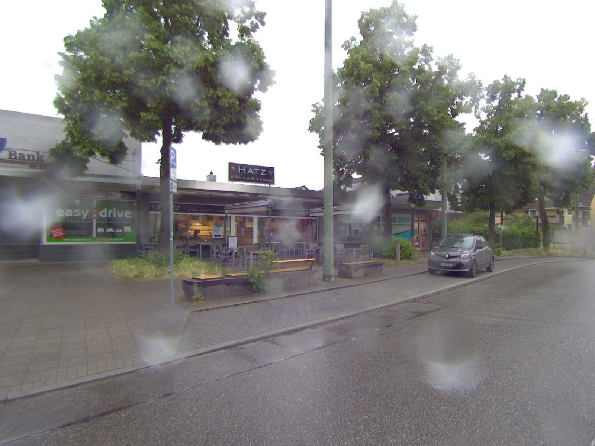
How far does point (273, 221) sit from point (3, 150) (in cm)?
1739

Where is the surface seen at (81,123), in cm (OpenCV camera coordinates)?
(-660, -294, 1140)

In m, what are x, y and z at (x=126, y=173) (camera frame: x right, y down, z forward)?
(-8.34, -2.35, 18.12)

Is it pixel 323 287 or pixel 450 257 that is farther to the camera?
pixel 450 257

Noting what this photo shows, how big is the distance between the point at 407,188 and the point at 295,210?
7263 mm

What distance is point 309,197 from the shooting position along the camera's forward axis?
22.5 m

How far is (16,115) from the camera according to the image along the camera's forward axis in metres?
16.0

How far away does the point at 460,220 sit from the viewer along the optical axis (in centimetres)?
3823

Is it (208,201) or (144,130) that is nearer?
(144,130)

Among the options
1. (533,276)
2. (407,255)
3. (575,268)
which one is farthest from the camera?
(407,255)

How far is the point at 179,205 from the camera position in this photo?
1983 centimetres

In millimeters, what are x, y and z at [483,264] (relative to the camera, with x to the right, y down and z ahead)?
(7751, 1671, 15086)

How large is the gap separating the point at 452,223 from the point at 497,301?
88.4 ft

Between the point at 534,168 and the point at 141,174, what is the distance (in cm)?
2527

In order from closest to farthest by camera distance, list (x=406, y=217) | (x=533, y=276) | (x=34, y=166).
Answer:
(x=533, y=276) < (x=34, y=166) < (x=406, y=217)

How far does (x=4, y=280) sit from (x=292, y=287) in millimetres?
8313

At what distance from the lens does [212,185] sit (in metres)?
19.2

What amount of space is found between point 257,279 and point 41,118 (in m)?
13.9

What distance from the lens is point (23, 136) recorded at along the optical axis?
52.9ft

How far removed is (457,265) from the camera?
13.3 m

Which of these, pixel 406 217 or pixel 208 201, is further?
pixel 406 217

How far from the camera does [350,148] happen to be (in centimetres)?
1987

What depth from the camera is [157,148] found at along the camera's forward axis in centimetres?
1400
